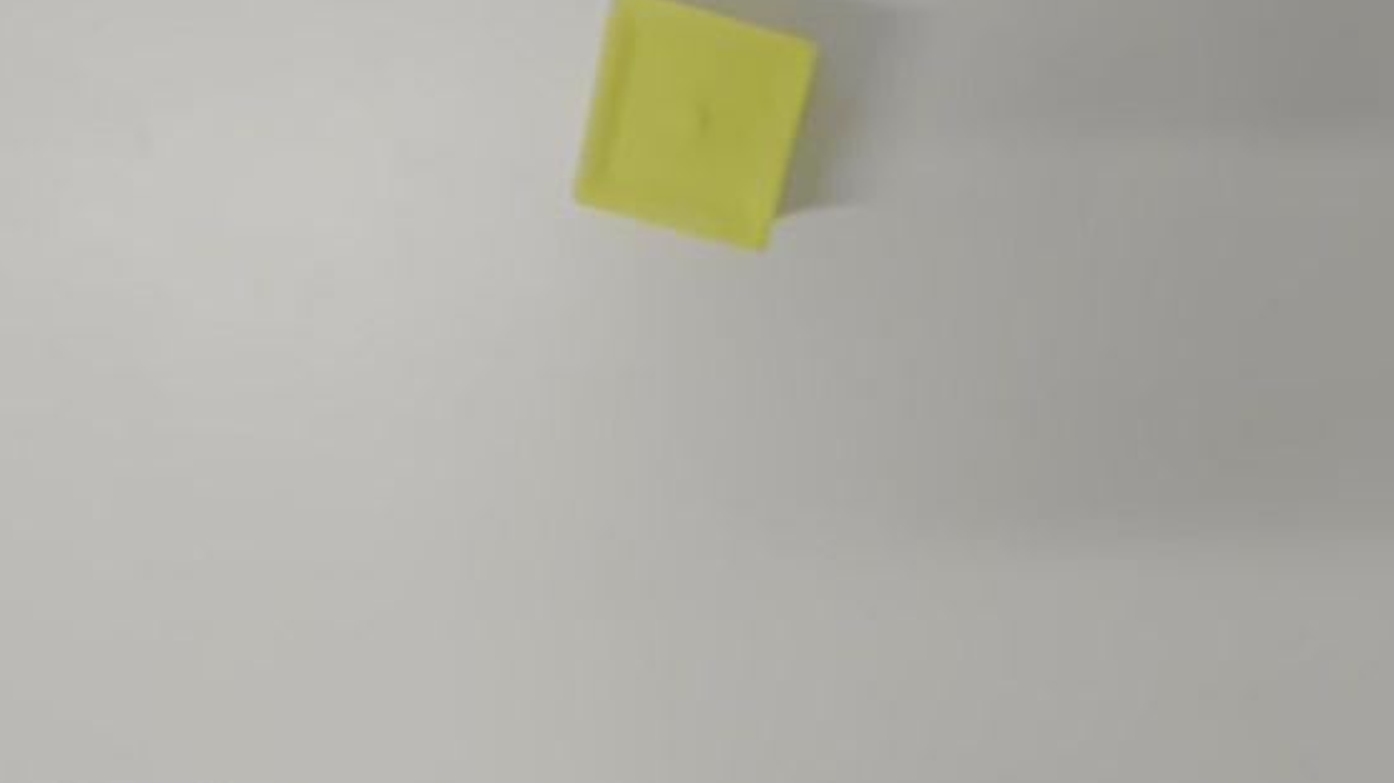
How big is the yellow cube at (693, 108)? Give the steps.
Physical span ≈ 5.4 cm
Edges: (662, 225), (719, 16)
Span in the image = √((719 - 662)² + (225 - 16)²) = 217 px
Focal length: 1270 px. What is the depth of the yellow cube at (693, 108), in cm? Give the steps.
Depth = focal length × physical span / span in the image = 1270 × 5.4 / 217 = 31.6 cm
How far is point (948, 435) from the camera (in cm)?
41.6
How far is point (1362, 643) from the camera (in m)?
0.444
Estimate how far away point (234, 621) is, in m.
0.435
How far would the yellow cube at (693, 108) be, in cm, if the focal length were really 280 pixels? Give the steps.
Depth = focal length × physical span / span in the image = 280 × 5.4 / 217 = 7.0 cm
